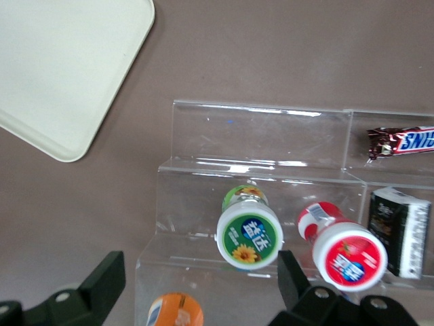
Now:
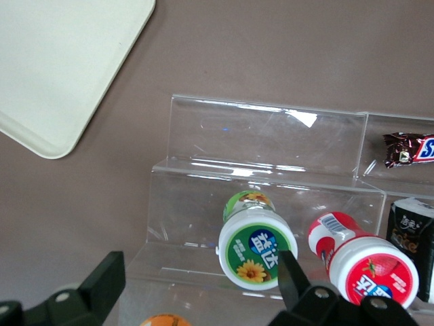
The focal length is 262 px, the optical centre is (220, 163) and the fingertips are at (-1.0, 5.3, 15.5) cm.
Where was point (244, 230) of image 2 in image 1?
[237, 219]
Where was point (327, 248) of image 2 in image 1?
[311, 233]
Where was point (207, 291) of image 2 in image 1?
[209, 272]
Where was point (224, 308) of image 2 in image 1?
[224, 286]
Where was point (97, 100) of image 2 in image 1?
[106, 108]
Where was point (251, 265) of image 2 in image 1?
[244, 249]
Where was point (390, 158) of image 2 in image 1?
[374, 151]
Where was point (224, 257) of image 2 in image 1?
[221, 242]
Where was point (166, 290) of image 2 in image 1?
[175, 273]
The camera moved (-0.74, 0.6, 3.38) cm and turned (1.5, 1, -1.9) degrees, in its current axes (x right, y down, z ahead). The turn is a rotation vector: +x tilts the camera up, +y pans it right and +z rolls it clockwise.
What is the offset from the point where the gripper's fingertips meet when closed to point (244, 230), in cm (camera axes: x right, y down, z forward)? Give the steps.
Same point in image 1: (237, 219)
Lens distortion: small
Corrected for the turn = (237, 219) rotated by (-1.5, -1, 1.9) degrees = (231, 227)
Shift in x = 231 - 244 = -13 px
Pixels from centre = 231 - 220 = 11 px
Depth = (focal length * move right - pixels from centre * move ahead) / shift = (262 * (-0.74) - 11 * 3.38) / (-13) = (-193.88 - 37.18) / (-13) = -231.06 / (-13) = 17.8 cm
Right of the camera = (x - centre x) * depth / focal length = (244 - 220) * 17.8 / 262 = 1.6 cm
Down from the camera = (y - centre y) * depth / focal length = (230 - 163) * 17.8 / 262 = 4.6 cm
From the fingertips = (right, down, depth) - fingertips = (1.6, 4.6, 17.8) - (-1.0, 5.3, 15.5) = (2.6, -0.7, 2.3) cm
Would closing now pinch that exact spot? no
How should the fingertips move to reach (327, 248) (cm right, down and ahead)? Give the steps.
Same point in image 1: (311, 233)
Lens distortion: small
Corrected for the turn = (311, 233) rotated by (-1.5, -1, 1.9) degrees = (304, 243)
Shift in x = 304 - 327 = -23 px
Pixels from centre = 304 - 220 = 84 px
Depth = (focal length * move right - pixels from centre * move ahead) / shift = (262 * (-0.74) - 84 * 3.38) / (-23) = (-193.88 - 283.92) / (-23) = -477.8 / (-23) = 20.8 cm
Right of the camera = (x - centre x) * depth / focal length = (327 - 220) * 20.8 / 262 = 8.5 cm
Down from the camera = (y - centre y) * depth / focal length = (248 - 163) * 20.8 / 262 = 6.7 cm
From the fingertips = (right, down, depth) - fingertips = (8.5, 6.7, 20.8) - (-1.0, 5.3, 15.5) = (9.5, 1.4, 5.3) cm
Would closing now pinch that exact spot? no
